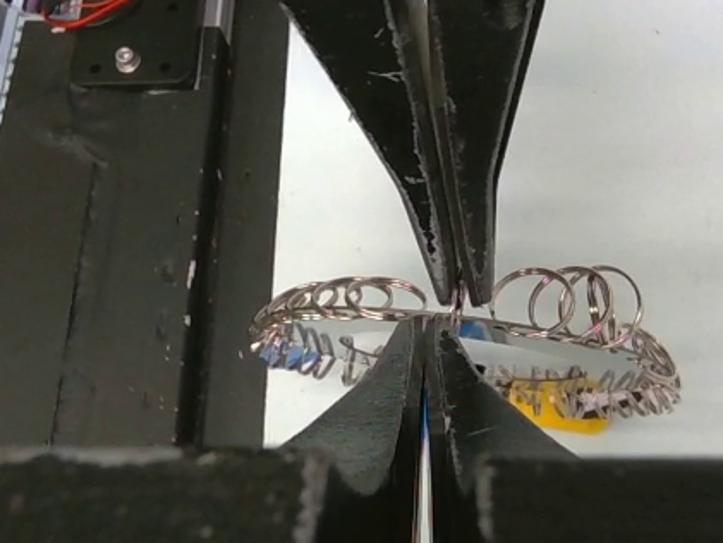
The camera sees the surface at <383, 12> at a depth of 11.4 centimeters.
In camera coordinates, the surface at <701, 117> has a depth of 35.6 centimeters.
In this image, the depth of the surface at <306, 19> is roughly 11.6 centimeters.
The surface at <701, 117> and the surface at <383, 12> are 30.9 centimeters apart.
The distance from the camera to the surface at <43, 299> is 36.3 centimeters.
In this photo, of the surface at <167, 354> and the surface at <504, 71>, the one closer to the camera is the surface at <504, 71>.
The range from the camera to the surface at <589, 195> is 35.1 centimeters.
